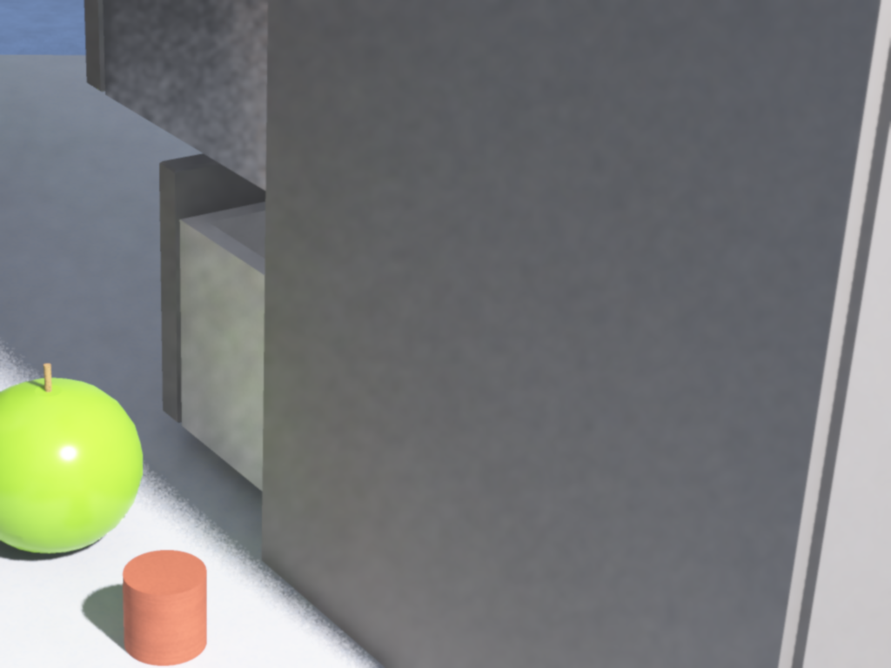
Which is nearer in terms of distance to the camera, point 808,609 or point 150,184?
point 808,609

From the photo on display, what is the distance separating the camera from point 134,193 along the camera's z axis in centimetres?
99.9

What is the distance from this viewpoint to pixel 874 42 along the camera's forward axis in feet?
1.30

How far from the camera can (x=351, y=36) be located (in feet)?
1.83

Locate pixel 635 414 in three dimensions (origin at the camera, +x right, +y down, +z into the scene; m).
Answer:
(0.050, 0.021, 0.488)

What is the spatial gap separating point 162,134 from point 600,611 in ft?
2.08

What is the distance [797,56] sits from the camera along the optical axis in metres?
0.41

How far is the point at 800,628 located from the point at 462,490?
5.19 inches

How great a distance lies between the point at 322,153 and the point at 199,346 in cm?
15.8

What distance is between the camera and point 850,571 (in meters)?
0.46

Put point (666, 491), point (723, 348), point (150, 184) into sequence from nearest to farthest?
point (723, 348) → point (666, 491) → point (150, 184)

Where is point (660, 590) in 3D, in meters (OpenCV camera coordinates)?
(0.057, 0.068, 0.495)

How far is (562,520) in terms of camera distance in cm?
52.4

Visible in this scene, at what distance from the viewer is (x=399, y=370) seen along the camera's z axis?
1.888 feet

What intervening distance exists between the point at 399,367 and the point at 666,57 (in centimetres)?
16.2

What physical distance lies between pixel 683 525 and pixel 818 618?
0.140 feet

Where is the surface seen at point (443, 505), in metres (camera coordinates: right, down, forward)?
(-0.001, 0.053, 0.572)

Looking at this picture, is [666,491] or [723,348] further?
[666,491]

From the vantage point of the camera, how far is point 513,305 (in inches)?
20.49

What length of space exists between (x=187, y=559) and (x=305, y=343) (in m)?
0.08

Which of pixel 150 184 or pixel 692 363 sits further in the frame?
pixel 150 184

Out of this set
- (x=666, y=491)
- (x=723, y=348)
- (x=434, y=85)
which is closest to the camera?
(x=723, y=348)

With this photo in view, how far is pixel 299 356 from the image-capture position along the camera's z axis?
2.045ft
